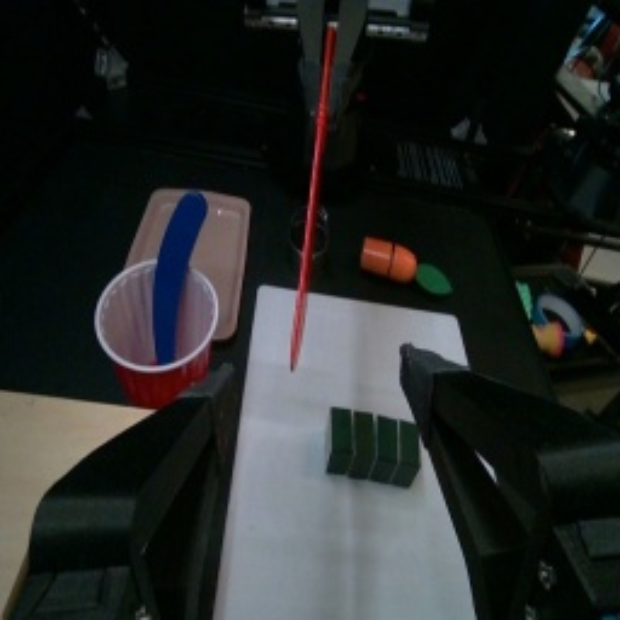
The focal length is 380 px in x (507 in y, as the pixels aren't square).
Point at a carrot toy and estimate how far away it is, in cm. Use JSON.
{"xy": [388, 253], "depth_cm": 57.8}
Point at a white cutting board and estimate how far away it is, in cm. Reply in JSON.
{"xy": [303, 546], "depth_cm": 36.4}
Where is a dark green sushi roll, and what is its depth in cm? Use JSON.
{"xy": [364, 444], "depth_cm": 38.3}
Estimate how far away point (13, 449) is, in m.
0.251
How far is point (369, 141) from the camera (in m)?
0.855
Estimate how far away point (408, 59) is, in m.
0.824
